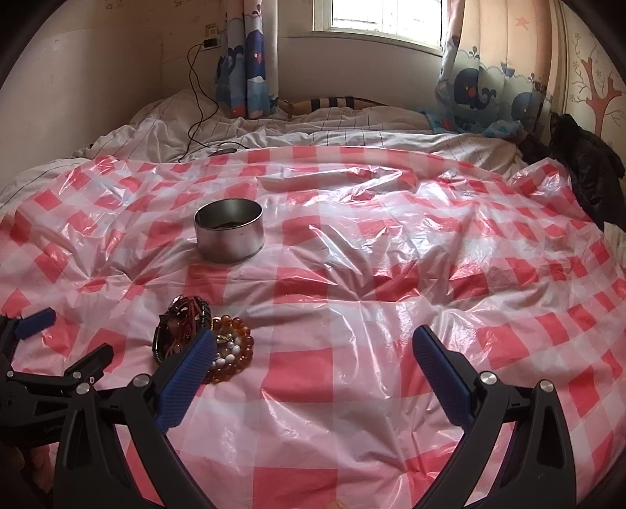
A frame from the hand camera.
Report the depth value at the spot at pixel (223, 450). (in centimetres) 12.4 cm
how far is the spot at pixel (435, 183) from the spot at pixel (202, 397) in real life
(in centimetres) 59.9 cm
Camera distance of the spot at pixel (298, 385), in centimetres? 17.0 cm
